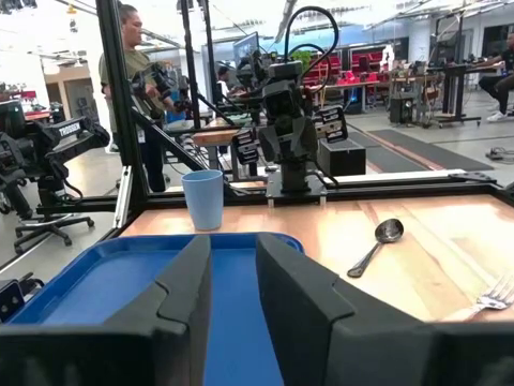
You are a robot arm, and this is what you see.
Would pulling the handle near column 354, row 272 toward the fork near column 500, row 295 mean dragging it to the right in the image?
yes

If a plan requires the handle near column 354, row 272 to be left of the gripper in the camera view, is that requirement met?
no

